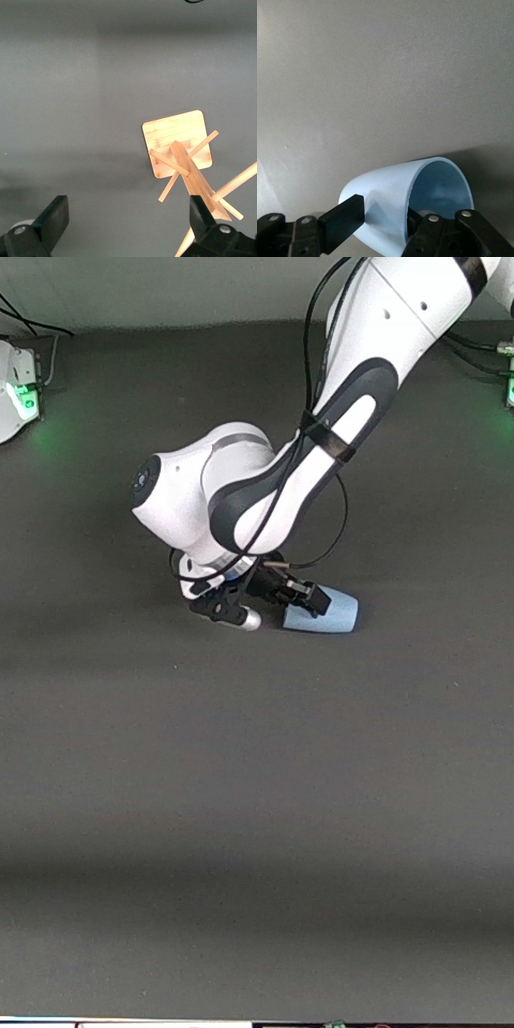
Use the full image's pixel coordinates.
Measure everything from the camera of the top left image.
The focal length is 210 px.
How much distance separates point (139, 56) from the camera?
0.530m

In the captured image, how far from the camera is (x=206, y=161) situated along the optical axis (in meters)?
0.551

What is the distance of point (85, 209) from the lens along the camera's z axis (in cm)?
61.3

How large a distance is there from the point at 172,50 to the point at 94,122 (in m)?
0.278

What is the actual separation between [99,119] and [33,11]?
318 millimetres

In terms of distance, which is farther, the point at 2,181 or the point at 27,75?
the point at 2,181

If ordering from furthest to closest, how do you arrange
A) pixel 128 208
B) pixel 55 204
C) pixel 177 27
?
pixel 128 208, pixel 177 27, pixel 55 204

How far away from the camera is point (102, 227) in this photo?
61.9 centimetres

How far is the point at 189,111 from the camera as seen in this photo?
0.542m

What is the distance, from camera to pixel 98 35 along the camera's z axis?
530mm

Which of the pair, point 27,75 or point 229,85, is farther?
point 27,75

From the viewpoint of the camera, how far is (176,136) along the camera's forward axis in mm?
544

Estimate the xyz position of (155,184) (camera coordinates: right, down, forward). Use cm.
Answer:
(7.6, 16.1, 58.4)

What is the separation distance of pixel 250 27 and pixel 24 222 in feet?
2.708

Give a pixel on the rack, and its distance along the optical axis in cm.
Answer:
[188,161], 38.1 cm

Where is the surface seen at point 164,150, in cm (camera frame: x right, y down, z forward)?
(9.6, 6.0, 55.3)

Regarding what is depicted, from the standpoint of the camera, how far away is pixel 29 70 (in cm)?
55.8

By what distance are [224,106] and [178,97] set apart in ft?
0.408
